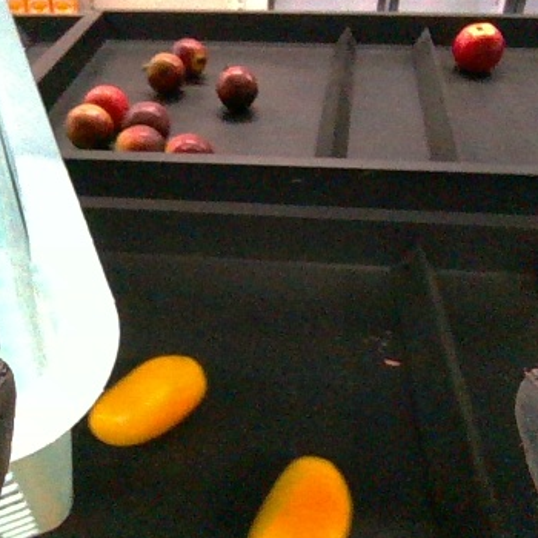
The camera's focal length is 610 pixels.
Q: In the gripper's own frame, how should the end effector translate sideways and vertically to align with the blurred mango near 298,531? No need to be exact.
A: Right 5cm; down 33cm
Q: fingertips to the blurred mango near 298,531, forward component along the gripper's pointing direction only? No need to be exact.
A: About 21cm
